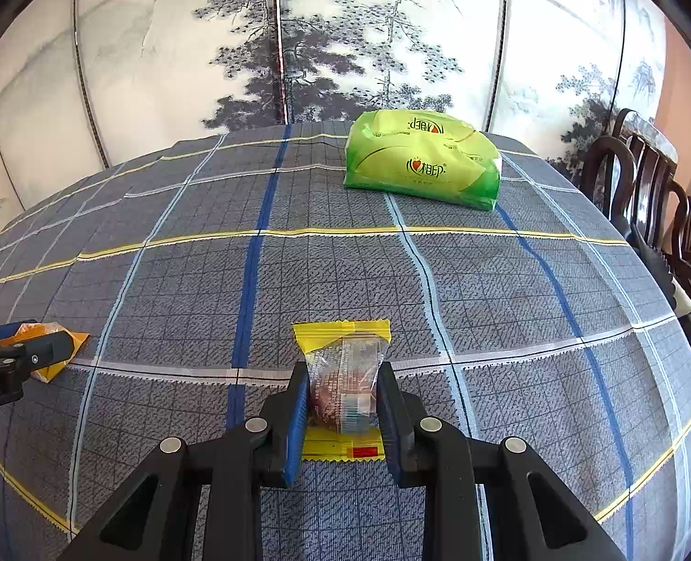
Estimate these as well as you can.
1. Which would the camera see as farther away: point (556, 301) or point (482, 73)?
point (482, 73)
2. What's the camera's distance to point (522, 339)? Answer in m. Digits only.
0.139
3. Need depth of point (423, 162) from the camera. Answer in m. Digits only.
0.208
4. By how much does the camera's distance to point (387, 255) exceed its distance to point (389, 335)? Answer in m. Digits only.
0.067
